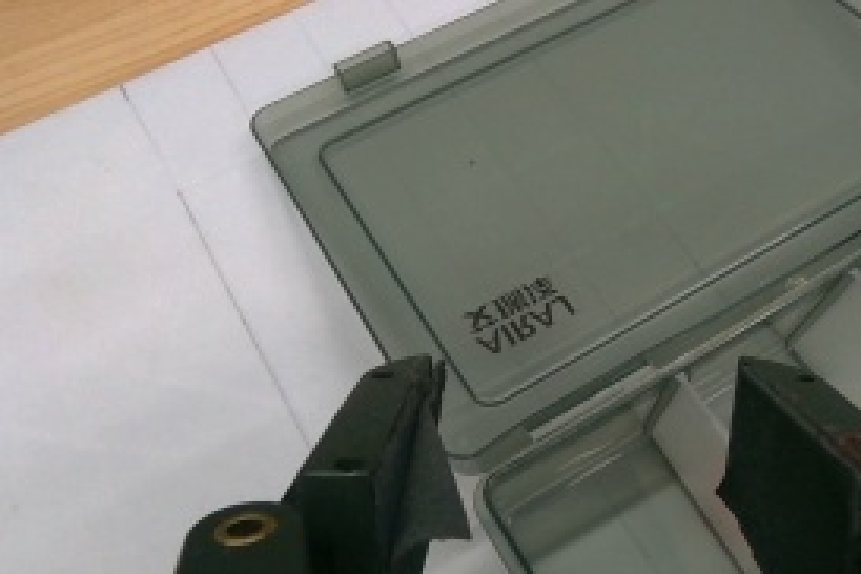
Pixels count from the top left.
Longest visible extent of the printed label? 24 mm
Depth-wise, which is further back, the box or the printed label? the box
